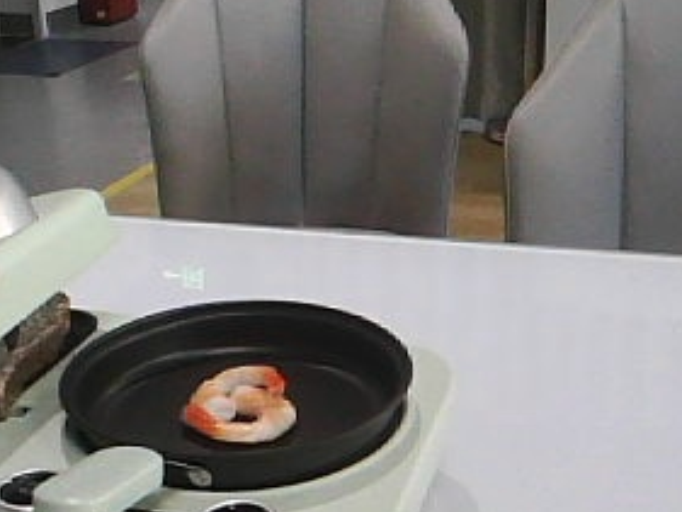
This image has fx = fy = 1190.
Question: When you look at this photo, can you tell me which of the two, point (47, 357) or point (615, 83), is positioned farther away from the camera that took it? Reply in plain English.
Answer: The farther one is point (615, 83).

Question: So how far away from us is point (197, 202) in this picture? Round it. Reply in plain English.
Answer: Depth: 184 cm.

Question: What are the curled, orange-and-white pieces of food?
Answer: They look like shrimp.

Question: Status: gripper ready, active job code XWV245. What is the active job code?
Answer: The active job code is XWV245.

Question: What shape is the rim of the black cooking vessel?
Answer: Its rim is round.

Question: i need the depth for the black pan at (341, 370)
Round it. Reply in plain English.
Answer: Close to 60 cm.

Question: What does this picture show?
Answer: A black pan holding shrimp-like food sits on a pale green cooking appliance on a white table, with grey padded chairs behind it.

